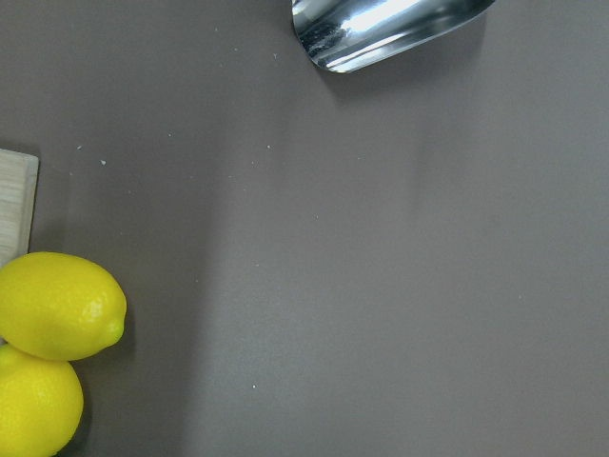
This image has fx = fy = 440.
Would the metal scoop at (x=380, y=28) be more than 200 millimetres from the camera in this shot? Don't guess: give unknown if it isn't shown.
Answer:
Yes
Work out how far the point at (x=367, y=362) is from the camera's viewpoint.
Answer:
~338 millimetres
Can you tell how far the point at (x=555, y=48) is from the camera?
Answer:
~314 millimetres
